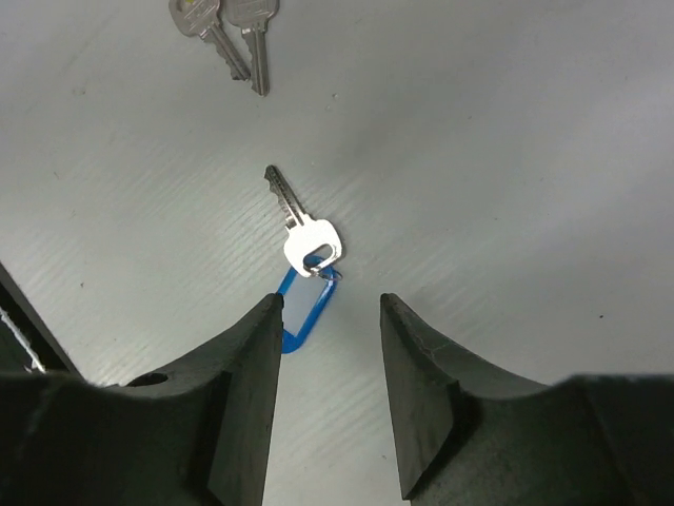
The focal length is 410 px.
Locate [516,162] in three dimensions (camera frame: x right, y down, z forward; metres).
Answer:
(0.072, -0.037, 0.164)

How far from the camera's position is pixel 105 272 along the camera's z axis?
207 millimetres

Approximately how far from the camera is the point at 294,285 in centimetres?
18.5

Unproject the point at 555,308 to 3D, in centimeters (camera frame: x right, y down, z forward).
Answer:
(8.8, 2.2, 16.4)

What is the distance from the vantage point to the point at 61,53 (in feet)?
0.670

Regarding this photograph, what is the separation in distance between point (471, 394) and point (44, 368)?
238 mm

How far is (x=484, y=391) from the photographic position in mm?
64

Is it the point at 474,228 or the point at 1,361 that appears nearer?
the point at 474,228

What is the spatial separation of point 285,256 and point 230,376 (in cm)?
11.2

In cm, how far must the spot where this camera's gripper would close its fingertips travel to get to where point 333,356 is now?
4.5

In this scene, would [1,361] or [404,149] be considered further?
[1,361]

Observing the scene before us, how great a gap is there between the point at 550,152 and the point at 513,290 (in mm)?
57

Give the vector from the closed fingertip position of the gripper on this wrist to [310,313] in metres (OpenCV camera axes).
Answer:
(-0.010, 0.010, 0.035)

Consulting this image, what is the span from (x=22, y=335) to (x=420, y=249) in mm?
214

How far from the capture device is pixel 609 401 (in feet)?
0.111

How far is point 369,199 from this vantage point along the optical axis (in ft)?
0.580

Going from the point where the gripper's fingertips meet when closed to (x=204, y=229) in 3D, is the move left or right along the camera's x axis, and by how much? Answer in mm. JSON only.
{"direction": "left", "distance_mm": 60}

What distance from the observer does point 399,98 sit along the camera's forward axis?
17.2 centimetres

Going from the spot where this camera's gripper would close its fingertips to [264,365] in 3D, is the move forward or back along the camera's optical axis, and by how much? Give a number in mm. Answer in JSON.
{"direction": "back", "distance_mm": 42}

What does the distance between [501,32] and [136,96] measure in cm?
16.7

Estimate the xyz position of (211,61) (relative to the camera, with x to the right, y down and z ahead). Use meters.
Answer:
(-0.058, -0.089, 0.188)

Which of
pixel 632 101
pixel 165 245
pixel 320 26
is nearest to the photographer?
pixel 632 101

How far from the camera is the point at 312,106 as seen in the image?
0.589 ft

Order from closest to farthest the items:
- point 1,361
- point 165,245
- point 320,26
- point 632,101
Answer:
point 632,101
point 320,26
point 165,245
point 1,361

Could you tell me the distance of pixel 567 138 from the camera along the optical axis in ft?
0.523

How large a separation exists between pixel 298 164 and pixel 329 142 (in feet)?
0.054

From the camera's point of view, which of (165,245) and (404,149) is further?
(165,245)
